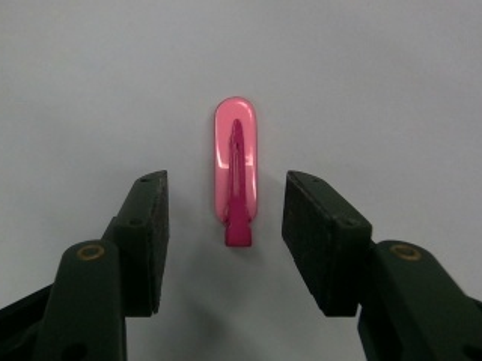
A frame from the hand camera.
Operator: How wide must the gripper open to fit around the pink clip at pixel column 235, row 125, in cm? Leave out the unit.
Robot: 1.3
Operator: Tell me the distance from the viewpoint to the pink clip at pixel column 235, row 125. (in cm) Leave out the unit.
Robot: 11.3
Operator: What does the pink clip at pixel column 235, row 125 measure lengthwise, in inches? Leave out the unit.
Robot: 2.0
